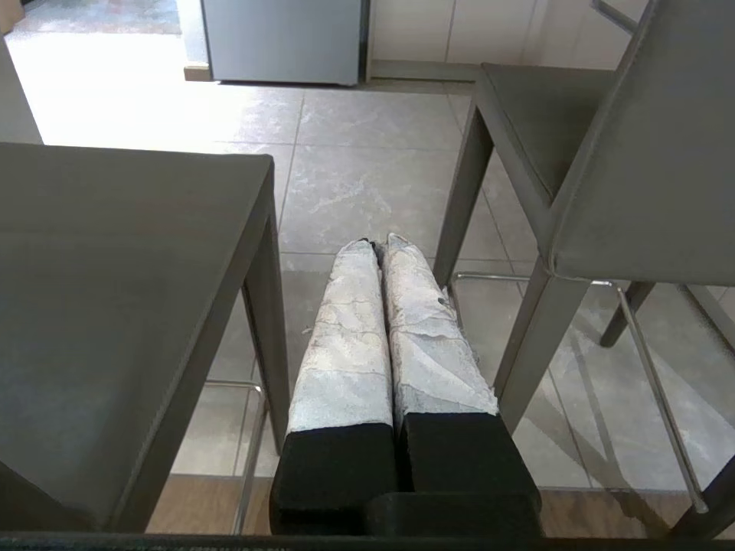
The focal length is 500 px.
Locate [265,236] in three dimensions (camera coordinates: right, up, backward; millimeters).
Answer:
(-105, 39, -502)

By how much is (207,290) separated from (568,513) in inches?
29.33

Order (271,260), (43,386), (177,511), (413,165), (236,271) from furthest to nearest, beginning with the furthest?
(413,165), (177,511), (271,260), (236,271), (43,386)

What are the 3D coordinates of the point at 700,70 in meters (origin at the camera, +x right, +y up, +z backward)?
(0.203, 0.126, -0.319)

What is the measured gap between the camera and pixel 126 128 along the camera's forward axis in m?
1.71

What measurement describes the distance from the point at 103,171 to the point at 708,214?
0.49 m

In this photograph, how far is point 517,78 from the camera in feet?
2.21

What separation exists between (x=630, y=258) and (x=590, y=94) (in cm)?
30.0

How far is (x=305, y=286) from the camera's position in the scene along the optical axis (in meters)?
1.16

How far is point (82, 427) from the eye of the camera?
24.5 centimetres

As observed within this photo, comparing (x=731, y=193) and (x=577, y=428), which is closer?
(x=731, y=193)

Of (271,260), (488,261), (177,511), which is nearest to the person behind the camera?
(271,260)

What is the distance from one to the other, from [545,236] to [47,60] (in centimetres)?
251.5

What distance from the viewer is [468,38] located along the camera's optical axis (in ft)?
6.84

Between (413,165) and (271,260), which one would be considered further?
(413,165)

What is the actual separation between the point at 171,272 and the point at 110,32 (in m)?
2.74

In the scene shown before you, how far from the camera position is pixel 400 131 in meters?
1.79

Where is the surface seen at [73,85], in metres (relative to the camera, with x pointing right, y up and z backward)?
(-1.206, 0.783, -1.963)

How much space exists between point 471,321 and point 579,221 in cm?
73.7

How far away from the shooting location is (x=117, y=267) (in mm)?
335

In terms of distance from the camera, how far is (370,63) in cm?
212.6

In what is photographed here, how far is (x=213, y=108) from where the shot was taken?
1.86m
